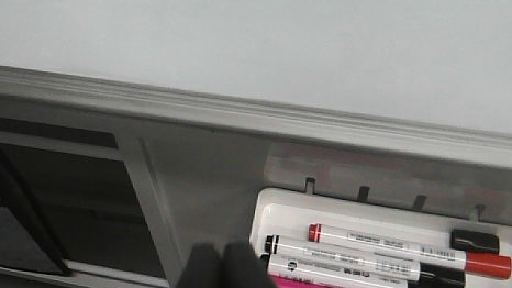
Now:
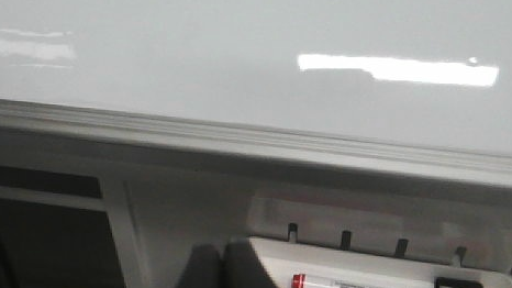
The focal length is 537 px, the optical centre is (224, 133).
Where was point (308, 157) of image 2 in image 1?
[327, 137]
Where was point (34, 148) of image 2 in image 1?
[46, 114]
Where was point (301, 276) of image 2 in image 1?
[318, 226]
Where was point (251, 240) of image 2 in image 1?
[267, 191]
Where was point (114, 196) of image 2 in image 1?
[131, 149]
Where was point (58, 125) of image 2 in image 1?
[68, 97]
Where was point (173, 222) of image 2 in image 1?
[190, 172]
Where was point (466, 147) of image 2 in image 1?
[496, 130]
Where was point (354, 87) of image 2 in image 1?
[379, 64]
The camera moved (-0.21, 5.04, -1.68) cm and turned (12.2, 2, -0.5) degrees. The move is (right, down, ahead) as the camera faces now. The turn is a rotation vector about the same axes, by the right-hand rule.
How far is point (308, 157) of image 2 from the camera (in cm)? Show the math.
In image 1: (327, 137)
Lens distortion: small
With the camera's turn undone = (327, 137) rotated by (-12.2, -2, 0.5) degrees = (309, 254)
Parallax in y = 254 - 157 = 97 px
Pixels from centre = 254 - 133 = 121 px
Depth = (focal length · move down - pixels from centre · move ahead) / parallax = (537 · 5.04 - 121 · (-1.68)) / 97 = (2706.48 - (-203.28)) / 97 = 2909.76 / 97 = 30.0 cm
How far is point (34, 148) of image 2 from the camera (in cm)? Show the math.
In image 1: (46, 114)
Lens distortion: small
With the camera's turn undone = (46, 114) rotated by (-12.2, -2, 0.5) degrees = (22, 228)
Parallax in y = 228 - 148 = 80 px
Pixels from centre = 228 - 133 = 95 px
Depth = (focal length · move down - pixels from centre · move ahead) / parallax = (537 · 5.04 - 95 · (-1.68)) / 80 = (2706.48 - (-159.6)) / 80 = 2866.08 / 80 = 35.8 cm
